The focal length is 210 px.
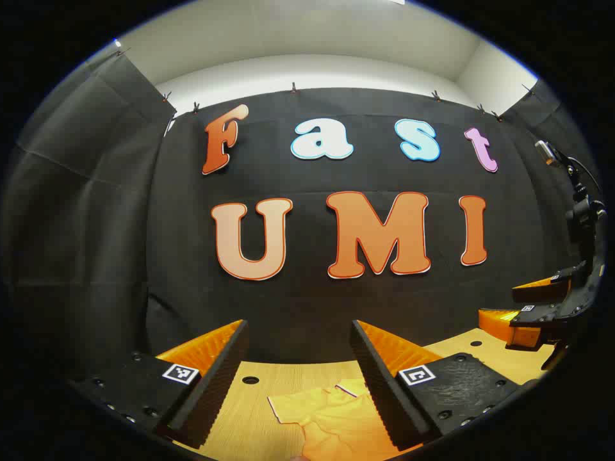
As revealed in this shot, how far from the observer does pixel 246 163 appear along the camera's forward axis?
2.398ft

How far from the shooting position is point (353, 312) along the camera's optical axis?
665 millimetres

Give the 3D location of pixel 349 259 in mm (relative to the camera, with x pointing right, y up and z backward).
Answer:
(142, -111, -672)

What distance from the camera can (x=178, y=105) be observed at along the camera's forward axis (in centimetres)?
84.9

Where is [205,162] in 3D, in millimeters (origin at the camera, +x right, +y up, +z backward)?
(-442, 344, -775)

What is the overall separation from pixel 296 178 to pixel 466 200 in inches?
29.42

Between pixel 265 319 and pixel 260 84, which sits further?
pixel 260 84

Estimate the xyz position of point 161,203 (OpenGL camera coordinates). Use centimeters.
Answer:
(-63.7, 14.1, -72.8)

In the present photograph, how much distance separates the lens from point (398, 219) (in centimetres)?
68.3

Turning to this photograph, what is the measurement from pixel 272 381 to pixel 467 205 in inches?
43.27

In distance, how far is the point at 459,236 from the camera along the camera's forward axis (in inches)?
27.40

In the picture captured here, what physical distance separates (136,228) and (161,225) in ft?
0.40

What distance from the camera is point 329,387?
1.499ft

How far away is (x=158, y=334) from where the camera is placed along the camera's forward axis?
580mm

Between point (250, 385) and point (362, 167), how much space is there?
37.33 inches

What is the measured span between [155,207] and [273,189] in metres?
0.55

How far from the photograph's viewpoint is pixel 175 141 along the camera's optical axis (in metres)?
0.78

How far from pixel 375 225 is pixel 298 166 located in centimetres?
36.3

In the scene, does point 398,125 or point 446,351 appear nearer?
point 446,351

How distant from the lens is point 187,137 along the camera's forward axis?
0.78m
